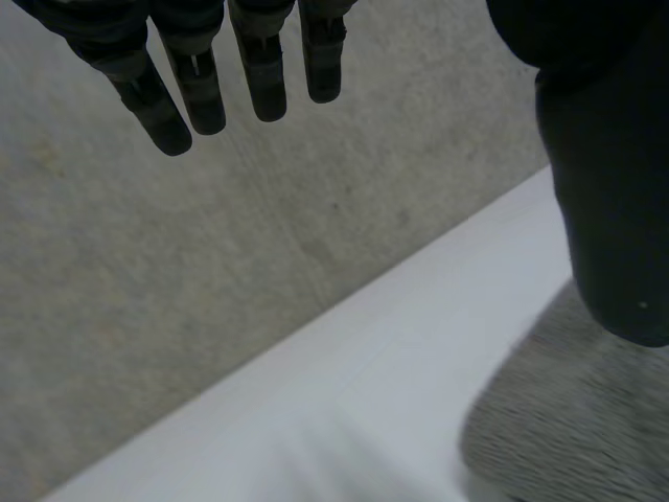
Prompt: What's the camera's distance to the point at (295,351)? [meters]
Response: 0.604 m

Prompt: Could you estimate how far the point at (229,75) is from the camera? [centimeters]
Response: 64.4 cm

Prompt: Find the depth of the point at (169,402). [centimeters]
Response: 62.0 cm

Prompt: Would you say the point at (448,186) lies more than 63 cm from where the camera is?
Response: yes

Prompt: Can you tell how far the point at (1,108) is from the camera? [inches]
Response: 21.1 in

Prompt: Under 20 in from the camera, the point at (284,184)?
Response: no

